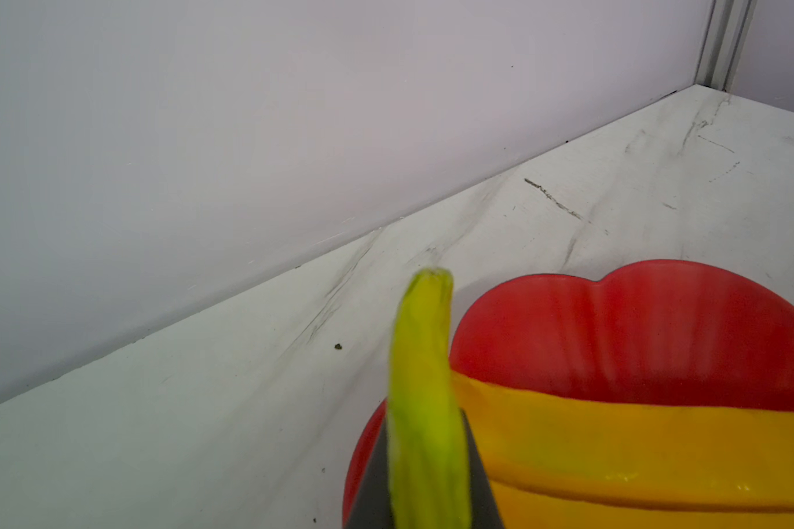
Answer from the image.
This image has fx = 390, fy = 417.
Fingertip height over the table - 12 cm.
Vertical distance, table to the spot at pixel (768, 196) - 0 cm.
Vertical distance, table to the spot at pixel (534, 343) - 3 cm.
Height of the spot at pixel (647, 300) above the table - 4 cm.
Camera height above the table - 21 cm.
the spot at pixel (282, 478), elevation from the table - 0 cm.
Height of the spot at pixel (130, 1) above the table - 19 cm.
